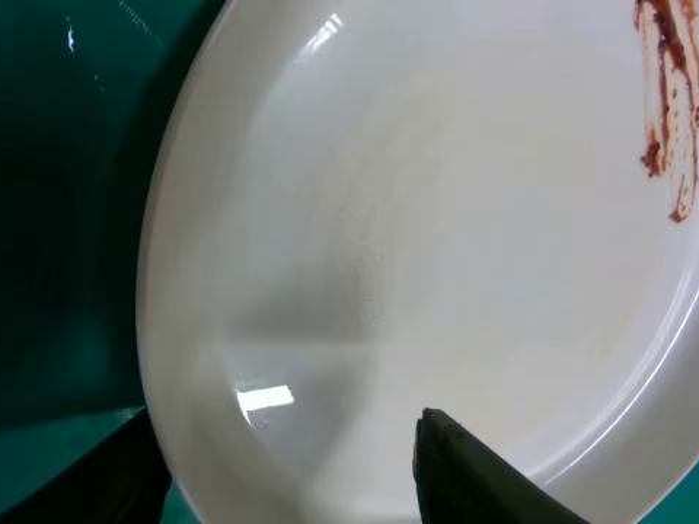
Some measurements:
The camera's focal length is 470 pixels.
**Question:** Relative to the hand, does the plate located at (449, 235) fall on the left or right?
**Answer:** Hmm, right.

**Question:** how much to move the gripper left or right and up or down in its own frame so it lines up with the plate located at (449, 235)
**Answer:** It's 39 mm right and 27 mm up.

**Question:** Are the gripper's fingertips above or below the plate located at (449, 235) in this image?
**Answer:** In the image, the gripper's fingertips are below the plate located at (449, 235).

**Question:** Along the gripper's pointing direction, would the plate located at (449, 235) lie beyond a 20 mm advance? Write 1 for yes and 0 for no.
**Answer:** 1

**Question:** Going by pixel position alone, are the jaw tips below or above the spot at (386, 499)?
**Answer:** The jaw tips appear above the spot at (386, 499) in the frame.

